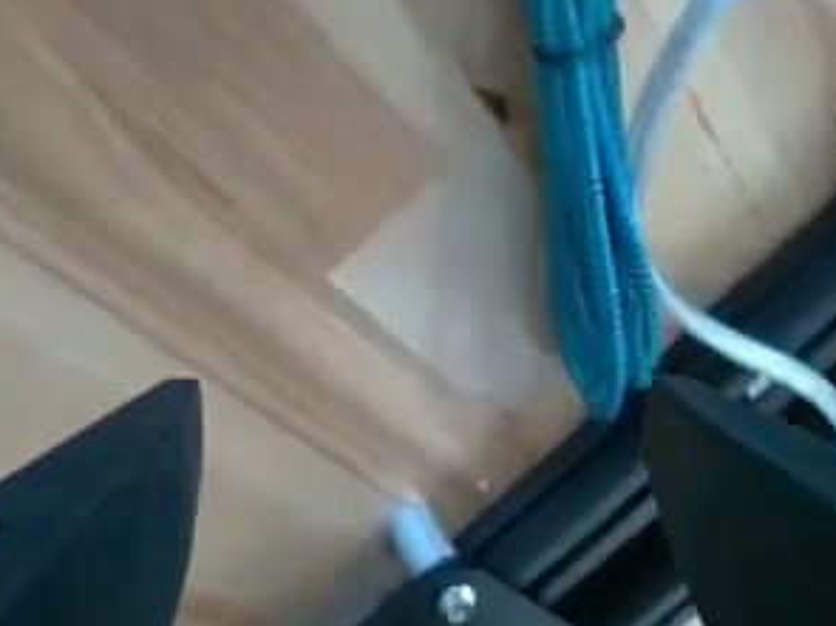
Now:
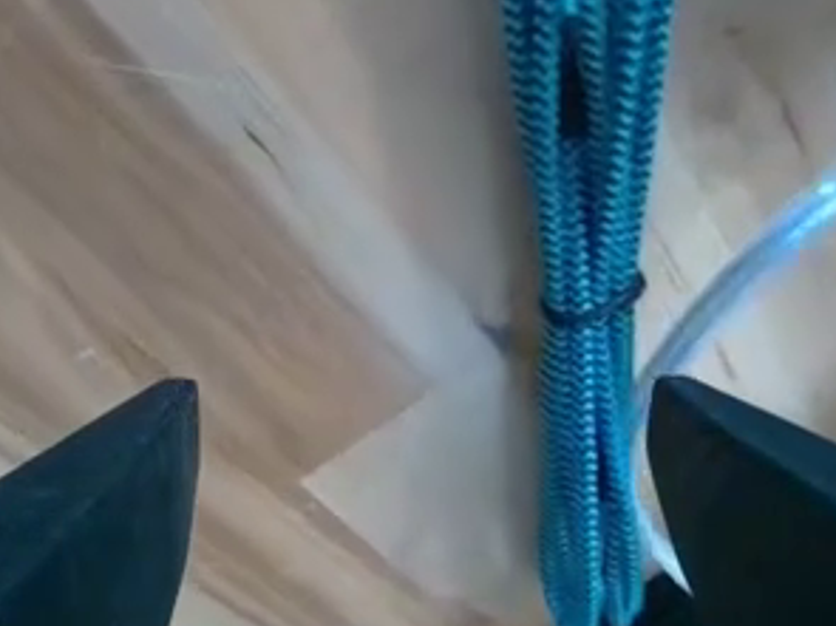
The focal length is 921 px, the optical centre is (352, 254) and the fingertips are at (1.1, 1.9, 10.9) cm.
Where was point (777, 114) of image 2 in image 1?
out of view
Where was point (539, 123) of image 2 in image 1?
out of view
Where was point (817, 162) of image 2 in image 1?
out of view
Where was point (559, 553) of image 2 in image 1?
[579, 323]
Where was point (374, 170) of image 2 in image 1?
out of view
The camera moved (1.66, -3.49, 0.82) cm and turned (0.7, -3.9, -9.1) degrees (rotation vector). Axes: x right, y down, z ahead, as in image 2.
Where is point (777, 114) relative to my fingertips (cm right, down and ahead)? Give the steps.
Same point in image 1: out of view, so can't triangulate
Estimated depth ~ 14.7 cm
Right of the camera = (x - centre x) * depth / focal length = (777 - 352) * 14.7 / 921 = 6.8 cm
Down from the camera = (y - centre y) * depth / focal length = (114 - 254) * 14.7 / 921 = -2.2 cm
Offset = (right, down, depth) - fingertips = (6.8, -2.2, 14.7) - (1.1, 1.9, 10.9) = (5.7, -4.1, 3.8) cm
Is that point where the fingertips would close? no
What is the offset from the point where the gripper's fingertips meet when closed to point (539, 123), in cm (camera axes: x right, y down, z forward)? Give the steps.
Same point in image 1: out of view, so can't triangulate
Estimated depth ~ 13.0 cm
Right of the camera = (x - centre x) * depth / focal length = (539 - 352) * 13.0 / 921 = 2.6 cm
Down from the camera = (y - centre y) * depth / focal length = (123 - 254) * 13.0 / 921 = -1.8 cm
Offset = (right, down, depth) - fingertips = (2.6, -1.8, 13.0) - (1.1, 1.9, 10.9) = (1.5, -3.7, 2.1) cm
Is that point where the fingertips would close? no
